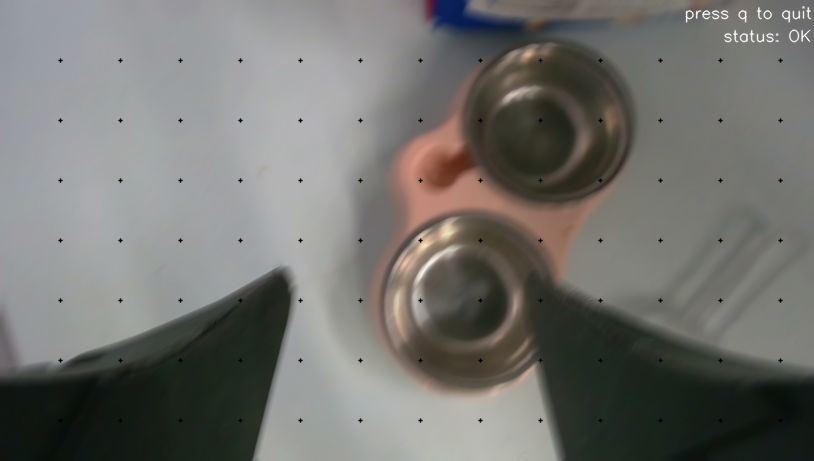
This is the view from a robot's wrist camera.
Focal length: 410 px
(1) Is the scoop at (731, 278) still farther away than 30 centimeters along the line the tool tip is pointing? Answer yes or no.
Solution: no
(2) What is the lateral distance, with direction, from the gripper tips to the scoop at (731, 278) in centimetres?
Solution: Just about 28.7 centimeters right.
